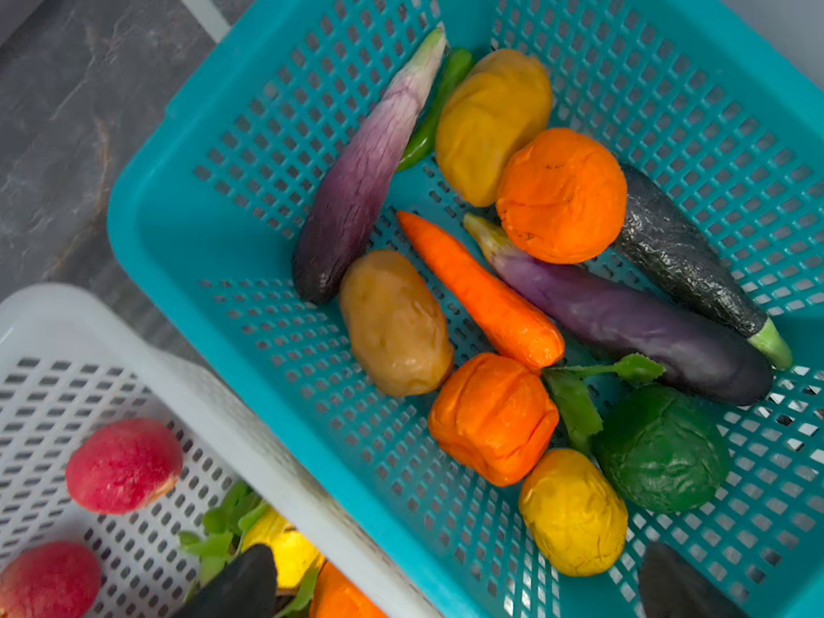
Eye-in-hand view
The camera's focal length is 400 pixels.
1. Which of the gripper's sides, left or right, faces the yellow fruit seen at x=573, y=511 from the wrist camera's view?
Right
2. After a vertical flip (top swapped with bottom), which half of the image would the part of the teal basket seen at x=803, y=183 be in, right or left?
Right
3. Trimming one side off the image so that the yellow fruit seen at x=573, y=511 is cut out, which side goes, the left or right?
Right
